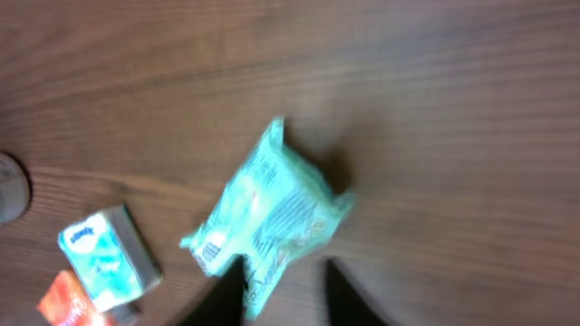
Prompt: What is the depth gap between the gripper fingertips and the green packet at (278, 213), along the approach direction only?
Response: Approx. 7.2 cm

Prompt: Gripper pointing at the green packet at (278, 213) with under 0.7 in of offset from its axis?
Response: No

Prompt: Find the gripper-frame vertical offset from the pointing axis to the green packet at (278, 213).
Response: Down 2.8 cm

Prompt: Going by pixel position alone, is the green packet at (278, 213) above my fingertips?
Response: Yes

